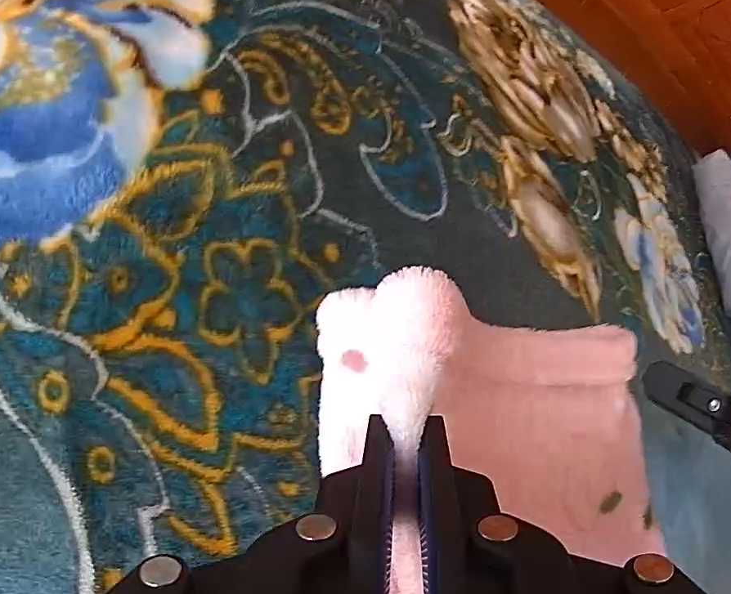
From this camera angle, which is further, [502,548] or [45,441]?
[45,441]

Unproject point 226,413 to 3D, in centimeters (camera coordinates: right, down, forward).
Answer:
(-3.8, 3.2, 13.3)

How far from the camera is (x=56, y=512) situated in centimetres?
9.6

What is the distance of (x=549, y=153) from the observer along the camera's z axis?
1.167ft

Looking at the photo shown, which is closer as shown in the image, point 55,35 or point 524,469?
point 55,35

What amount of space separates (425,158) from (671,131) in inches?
28.10

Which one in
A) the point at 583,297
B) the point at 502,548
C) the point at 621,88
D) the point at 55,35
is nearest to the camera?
the point at 502,548

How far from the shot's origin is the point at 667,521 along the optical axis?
0.922ft

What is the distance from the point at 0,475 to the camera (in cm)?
9.1

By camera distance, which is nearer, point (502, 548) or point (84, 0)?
point (502, 548)

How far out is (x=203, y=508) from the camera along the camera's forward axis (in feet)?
0.390

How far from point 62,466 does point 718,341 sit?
63.4cm

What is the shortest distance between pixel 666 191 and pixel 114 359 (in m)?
0.634

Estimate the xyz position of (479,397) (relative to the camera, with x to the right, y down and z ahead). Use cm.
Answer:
(4.0, 3.5, 17.1)

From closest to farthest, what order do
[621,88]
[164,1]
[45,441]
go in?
[45,441]
[164,1]
[621,88]

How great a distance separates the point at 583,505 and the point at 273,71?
0.223 meters

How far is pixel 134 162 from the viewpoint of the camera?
0.141 m

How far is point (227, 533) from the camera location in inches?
4.72

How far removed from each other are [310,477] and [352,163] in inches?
5.04

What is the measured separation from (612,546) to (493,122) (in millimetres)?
262

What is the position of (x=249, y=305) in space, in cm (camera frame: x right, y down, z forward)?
(-3.5, 0.3, 15.1)

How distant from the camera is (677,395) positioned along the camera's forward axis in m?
0.190

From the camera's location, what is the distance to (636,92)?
649 millimetres
